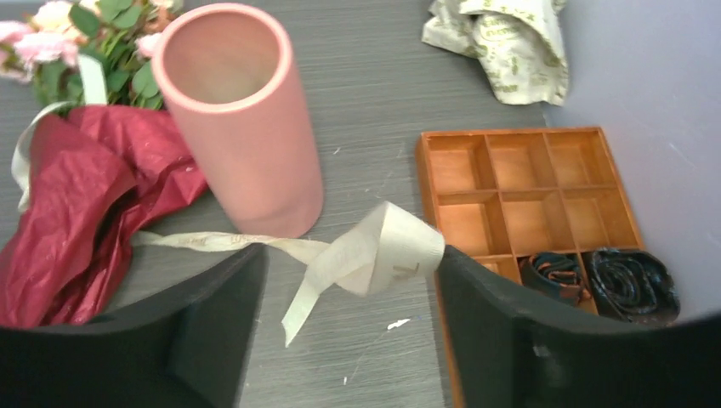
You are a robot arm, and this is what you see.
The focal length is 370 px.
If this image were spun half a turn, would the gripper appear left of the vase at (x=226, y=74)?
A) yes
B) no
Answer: A) yes
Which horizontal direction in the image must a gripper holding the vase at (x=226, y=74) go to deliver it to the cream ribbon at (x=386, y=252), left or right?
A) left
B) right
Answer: B) right
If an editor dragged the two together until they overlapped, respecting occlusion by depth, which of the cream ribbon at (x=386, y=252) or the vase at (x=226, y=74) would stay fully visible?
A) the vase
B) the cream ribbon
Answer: B) the cream ribbon
